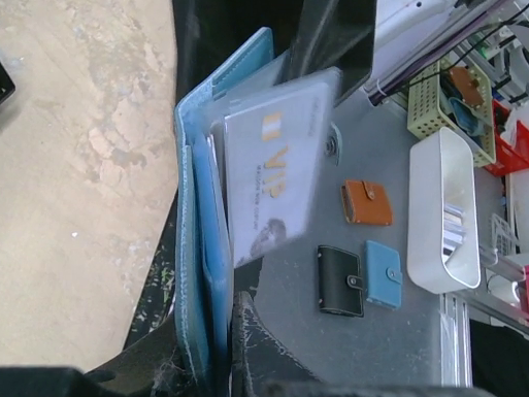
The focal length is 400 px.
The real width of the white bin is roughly 13.2 cm.
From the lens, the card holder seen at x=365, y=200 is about 71.3 cm away.
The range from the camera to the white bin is 77.6 cm.
